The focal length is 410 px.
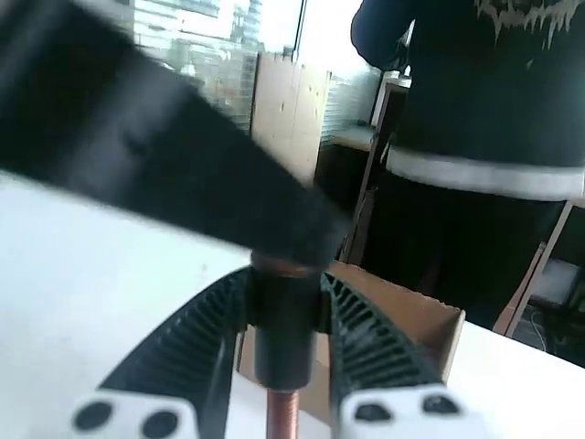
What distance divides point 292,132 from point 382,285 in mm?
948

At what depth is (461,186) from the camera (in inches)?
31.37

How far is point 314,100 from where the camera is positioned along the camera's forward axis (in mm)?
1362

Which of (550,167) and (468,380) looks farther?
(550,167)

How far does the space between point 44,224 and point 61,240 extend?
54 mm

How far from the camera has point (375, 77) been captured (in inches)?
71.90

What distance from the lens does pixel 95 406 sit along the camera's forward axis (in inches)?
2.98

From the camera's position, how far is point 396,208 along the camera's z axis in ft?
3.002

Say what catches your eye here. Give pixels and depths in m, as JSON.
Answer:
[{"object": "sleeve", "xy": [279, 341], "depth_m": 0.129}]

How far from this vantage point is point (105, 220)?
1.896ft

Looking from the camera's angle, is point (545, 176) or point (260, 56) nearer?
point (545, 176)

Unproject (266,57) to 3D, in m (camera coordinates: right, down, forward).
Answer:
(-0.092, -0.432, 1.097)

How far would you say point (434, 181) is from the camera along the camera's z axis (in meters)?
0.819

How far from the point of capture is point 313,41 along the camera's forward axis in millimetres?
1303

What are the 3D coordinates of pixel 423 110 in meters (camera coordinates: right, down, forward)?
(0.238, -0.213, 0.802)

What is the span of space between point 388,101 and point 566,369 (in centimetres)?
80.6

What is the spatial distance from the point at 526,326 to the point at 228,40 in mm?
1605

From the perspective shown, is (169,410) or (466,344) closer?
(169,410)
